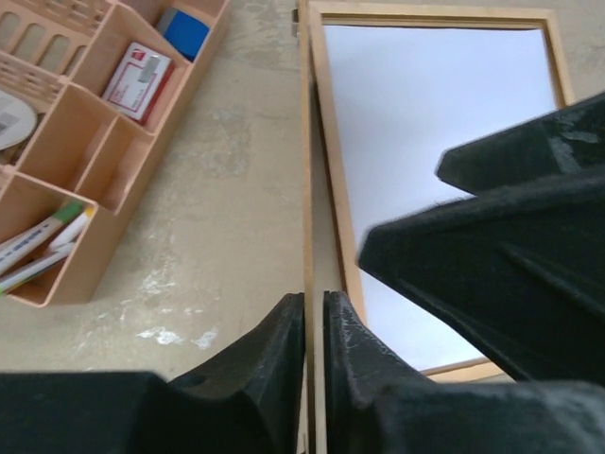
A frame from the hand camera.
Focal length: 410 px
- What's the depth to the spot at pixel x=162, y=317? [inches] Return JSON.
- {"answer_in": 15.6}
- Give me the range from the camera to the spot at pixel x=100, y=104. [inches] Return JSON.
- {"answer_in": 13.8}
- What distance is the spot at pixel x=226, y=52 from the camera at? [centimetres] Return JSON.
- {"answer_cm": 44.9}
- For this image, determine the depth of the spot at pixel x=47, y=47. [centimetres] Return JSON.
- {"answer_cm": 41.7}
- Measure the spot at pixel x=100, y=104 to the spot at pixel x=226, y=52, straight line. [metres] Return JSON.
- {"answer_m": 0.157}
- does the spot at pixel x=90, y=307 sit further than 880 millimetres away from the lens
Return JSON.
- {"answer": false}
